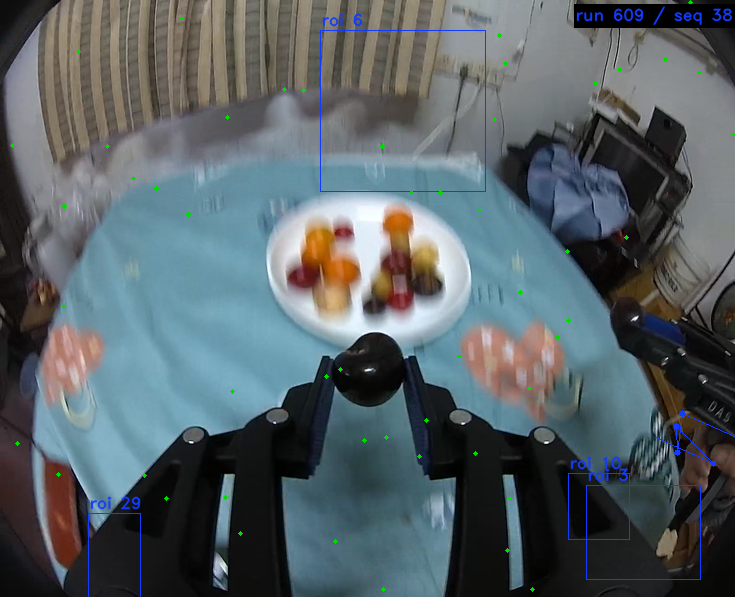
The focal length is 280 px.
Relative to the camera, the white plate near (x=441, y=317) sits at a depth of 12.2 in.
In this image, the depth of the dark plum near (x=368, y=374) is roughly 4.3 in.
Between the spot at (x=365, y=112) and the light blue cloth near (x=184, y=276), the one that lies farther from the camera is the spot at (x=365, y=112).
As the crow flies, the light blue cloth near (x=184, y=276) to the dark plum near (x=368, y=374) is 13.3 in.
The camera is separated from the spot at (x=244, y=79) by 23.1 in.
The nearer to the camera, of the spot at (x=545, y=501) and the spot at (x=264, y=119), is the spot at (x=545, y=501).
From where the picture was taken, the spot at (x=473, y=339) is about 12.7 in away.
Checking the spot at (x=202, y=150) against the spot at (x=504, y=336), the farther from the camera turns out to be the spot at (x=202, y=150).
